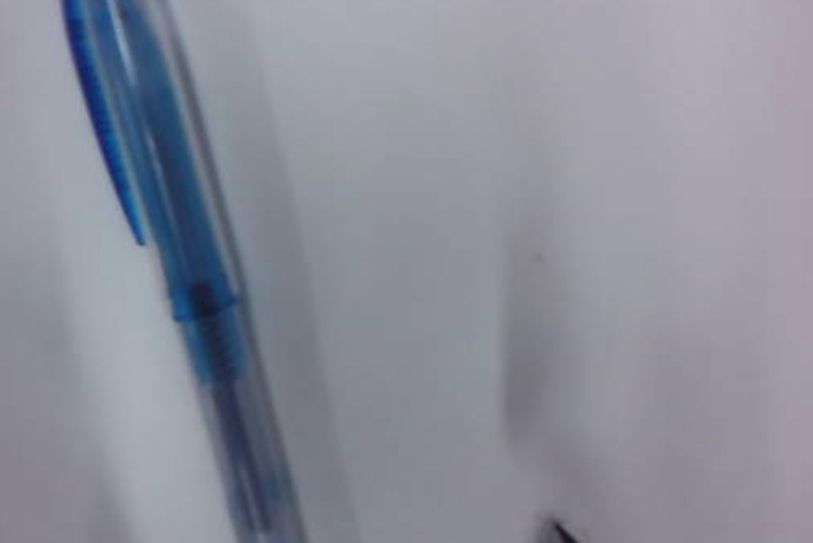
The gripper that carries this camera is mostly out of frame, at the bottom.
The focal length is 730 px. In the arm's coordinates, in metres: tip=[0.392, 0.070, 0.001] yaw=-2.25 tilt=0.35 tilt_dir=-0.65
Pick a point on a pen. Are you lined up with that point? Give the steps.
Pen: at (170, 268)
Where the gripper would land: (274, 403)
Offset right in the image ≈ -0.018 m
Offset up in the image ≈ 0.025 m
Image right, in the arm's axes = (cos(yaw), sin(yaw)) = (cos(-2.25), sin(-2.25)) = (-0.628, -0.778)
Image up, in the arm's axes = (-sin(yaw), cos(yaw)) = (0.778, -0.628)
Move = offset right × image right + offset up × image up = -0.018 × (-0.628, -0.778) + 0.025 × (0.778, -0.628) = (0.031, -0.002) m
New position = tip + move = (0.392, 0.070) + (0.031, -0.002) = (0.423, 0.068) m
Length of the move = √(0.031² + (-0.002)²) = 0.031 m
Lined up (within 0.02 m)? 0.031 ≥ 0.02, so no
